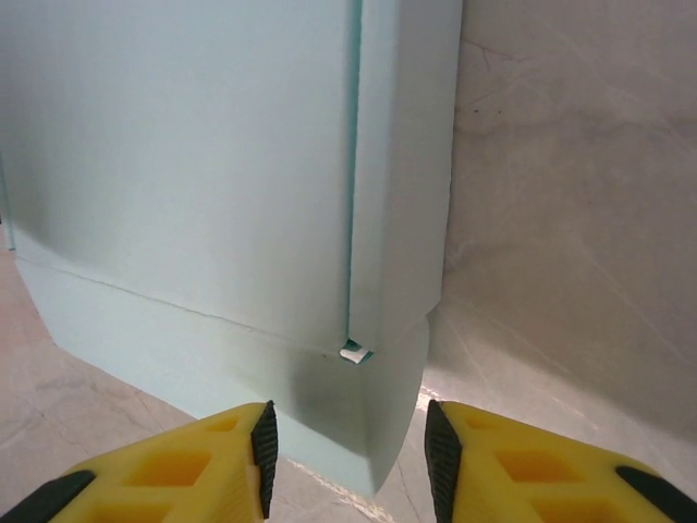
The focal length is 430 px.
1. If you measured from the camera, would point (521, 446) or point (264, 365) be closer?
Point (521, 446)
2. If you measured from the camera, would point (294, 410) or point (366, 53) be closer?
Point (366, 53)
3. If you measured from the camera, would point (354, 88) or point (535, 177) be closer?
Point (354, 88)
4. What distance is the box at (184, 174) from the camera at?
9.8cm
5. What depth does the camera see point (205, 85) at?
8.8cm
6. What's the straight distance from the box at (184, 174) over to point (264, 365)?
4.8cm
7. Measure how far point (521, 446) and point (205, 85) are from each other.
9.0cm
